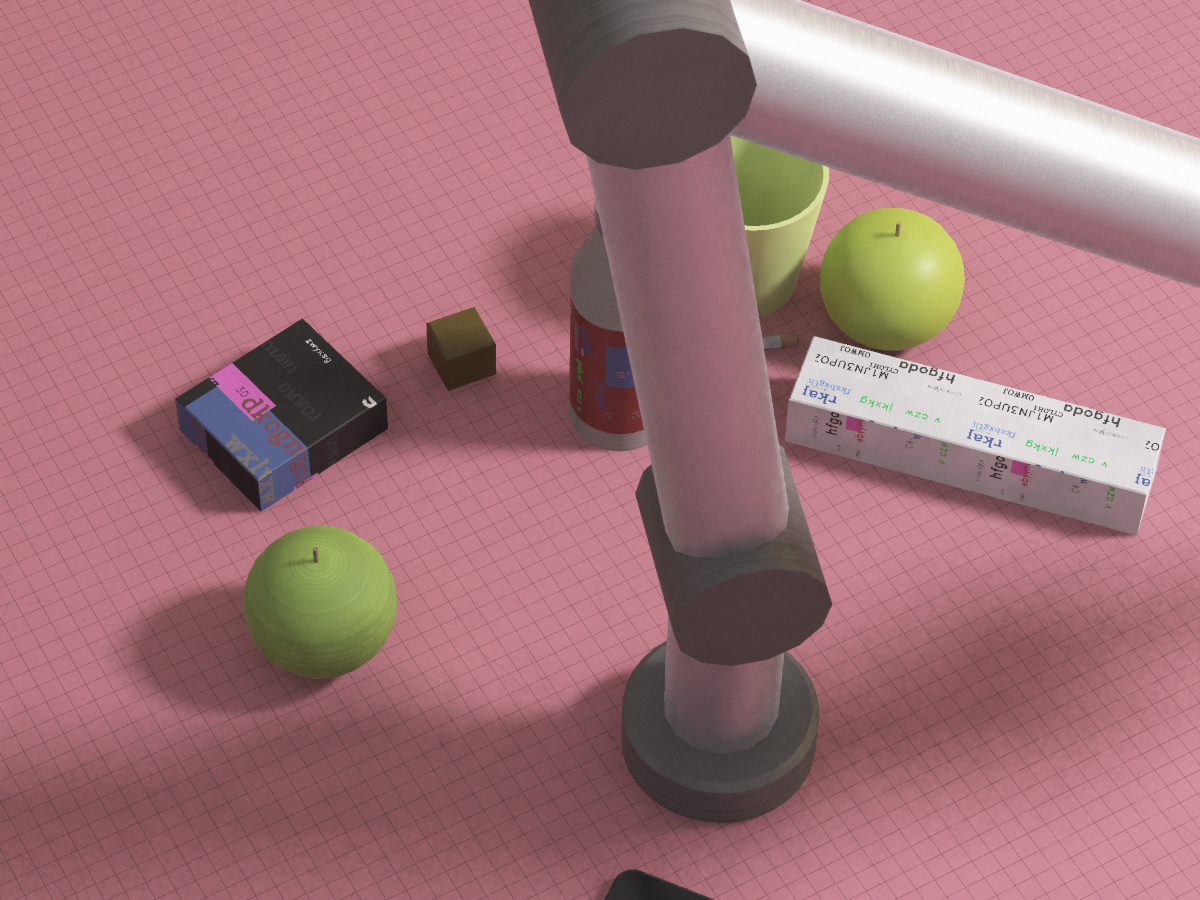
Looking at this photo, what's the depth of the box at (x=974, y=435)? Use metres. No need to be exact. Format: JSON
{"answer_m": 1.8}
Looking at this photo, what's the depth of the block at (x=461, y=348)? Use metres. No need to be exact. Format: JSON
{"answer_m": 1.8}
Looking at this photo, what's the depth of pixel (x=112, y=274)? Use metres. No need to be exact. Format: JSON
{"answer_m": 1.9}
Looking at this photo, what's the depth of pixel (x=902, y=254)? Use metres. No need to be exact. Format: JSON
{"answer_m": 1.8}
Looking at this photo, what's the depth of pixel (x=291, y=459)? Use metres. No need to be exact. Format: JSON
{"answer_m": 1.8}
Looking at this photo, what's the depth of pixel (x=903, y=209)? Use metres. No need to be exact. Format: JSON
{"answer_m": 1.8}
